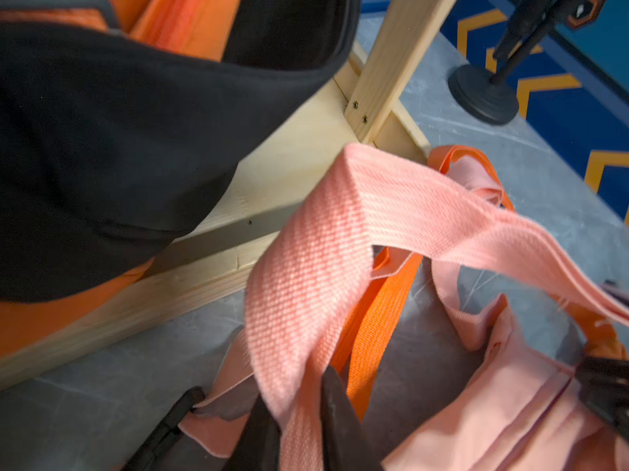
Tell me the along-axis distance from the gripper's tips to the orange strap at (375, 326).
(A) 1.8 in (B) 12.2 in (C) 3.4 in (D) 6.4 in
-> (C) 3.4 in
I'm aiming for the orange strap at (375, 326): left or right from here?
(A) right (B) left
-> (A) right
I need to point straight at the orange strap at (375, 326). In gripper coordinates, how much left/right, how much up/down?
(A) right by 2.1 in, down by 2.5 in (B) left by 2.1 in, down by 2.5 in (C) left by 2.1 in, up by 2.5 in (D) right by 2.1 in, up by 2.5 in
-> (A) right by 2.1 in, down by 2.5 in
